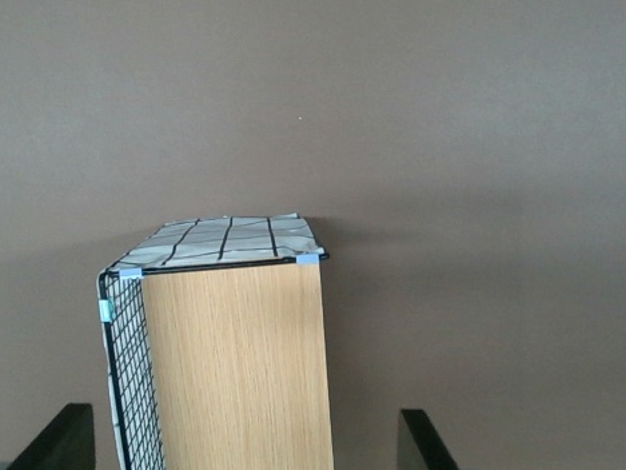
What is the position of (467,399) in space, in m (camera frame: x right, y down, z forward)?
(0.176, 0.189, 0.602)

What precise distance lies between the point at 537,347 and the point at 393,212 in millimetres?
229

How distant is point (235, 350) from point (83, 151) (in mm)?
284

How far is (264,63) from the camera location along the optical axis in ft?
1.74

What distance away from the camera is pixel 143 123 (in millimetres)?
526

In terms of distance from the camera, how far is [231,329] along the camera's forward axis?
387 millimetres

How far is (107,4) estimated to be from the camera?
1.670 ft

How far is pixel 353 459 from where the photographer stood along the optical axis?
1.954 feet

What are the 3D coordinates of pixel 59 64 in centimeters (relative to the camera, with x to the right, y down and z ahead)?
(-25.9, -17.4, 51.2)

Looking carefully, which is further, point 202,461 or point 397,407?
point 397,407

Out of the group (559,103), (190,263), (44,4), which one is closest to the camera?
(190,263)

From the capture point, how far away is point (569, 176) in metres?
0.58

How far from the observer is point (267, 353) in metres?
0.39

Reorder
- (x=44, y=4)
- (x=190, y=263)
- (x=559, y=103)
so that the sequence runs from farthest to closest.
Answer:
(x=559, y=103)
(x=44, y=4)
(x=190, y=263)

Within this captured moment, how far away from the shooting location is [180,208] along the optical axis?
0.55m

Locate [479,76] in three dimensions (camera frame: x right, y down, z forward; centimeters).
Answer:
(17.2, -16.4, 55.2)

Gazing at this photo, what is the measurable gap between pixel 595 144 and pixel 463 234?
16.9cm

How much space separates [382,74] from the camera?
0.54 m

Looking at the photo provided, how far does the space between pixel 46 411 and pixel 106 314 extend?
0.33 metres

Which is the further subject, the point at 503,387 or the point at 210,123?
the point at 503,387

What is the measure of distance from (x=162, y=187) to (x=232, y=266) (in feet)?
0.67

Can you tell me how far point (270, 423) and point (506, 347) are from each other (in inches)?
12.49

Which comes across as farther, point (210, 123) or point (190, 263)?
point (210, 123)
